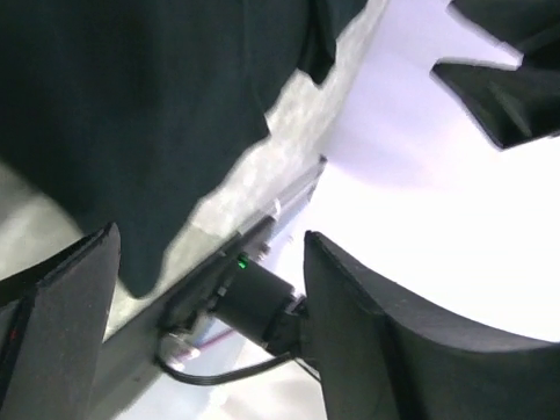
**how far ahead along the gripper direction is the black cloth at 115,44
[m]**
0.052 m more.

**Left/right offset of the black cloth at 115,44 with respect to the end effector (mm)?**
I'd say 33 mm to the left.

